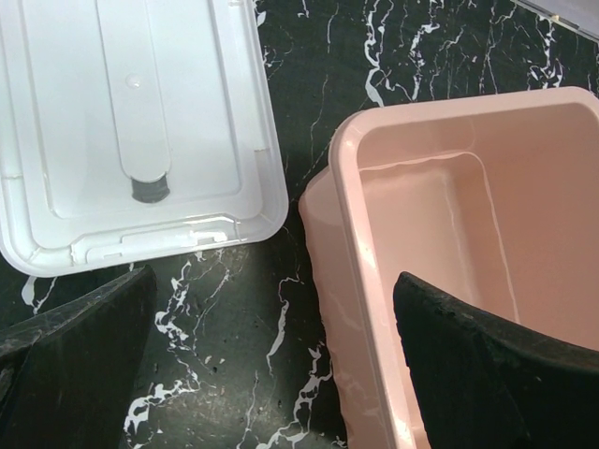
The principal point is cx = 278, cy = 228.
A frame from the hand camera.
hey, could you tell me where the white lid is compared to the gripper's fingertips? i'd like x, y, z in metres, with the camera's axes being x right, y down, z forward. [-0.126, -0.138, 0.179]
